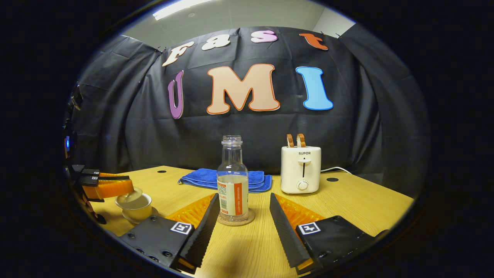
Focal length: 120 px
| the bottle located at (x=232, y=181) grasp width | 5.8 centimetres |
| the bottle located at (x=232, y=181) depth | 21.1 centimetres |
